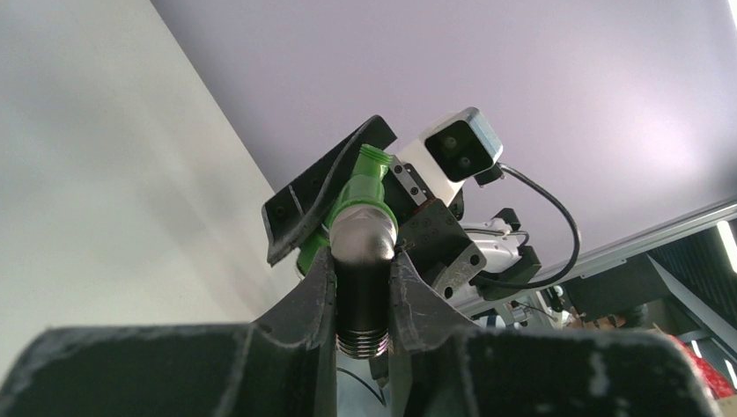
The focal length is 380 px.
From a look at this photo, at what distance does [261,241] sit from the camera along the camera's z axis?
28.77 inches

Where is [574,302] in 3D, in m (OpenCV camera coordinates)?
(0.564, 0.257, 1.026)

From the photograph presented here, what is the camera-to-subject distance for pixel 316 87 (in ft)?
2.709

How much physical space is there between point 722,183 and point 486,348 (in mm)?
1022

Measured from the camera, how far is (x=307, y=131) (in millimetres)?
862

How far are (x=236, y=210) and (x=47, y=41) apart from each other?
35.6 centimetres

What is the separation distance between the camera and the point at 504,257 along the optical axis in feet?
1.518

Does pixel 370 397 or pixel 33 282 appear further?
pixel 370 397

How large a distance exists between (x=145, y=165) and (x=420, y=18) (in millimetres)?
570

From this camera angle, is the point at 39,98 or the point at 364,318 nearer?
the point at 364,318

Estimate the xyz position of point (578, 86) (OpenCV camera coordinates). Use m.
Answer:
(0.418, -0.242, 0.745)

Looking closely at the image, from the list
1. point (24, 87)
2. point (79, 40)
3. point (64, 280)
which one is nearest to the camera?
point (64, 280)

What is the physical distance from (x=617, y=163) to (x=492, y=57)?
1.127 ft

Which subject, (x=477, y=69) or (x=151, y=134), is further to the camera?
(x=477, y=69)

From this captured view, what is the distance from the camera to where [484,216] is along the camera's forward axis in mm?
868

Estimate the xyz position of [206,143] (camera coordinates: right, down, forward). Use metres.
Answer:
(-0.308, -0.123, 0.718)

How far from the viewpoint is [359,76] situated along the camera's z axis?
805 millimetres

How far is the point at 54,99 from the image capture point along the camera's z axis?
48.0 centimetres

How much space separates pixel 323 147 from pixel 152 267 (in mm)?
468

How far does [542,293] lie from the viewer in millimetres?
1063

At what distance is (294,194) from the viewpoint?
0.252 metres

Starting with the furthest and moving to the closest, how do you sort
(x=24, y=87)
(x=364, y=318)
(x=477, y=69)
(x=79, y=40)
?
(x=477, y=69), (x=79, y=40), (x=24, y=87), (x=364, y=318)

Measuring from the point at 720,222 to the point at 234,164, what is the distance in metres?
0.995
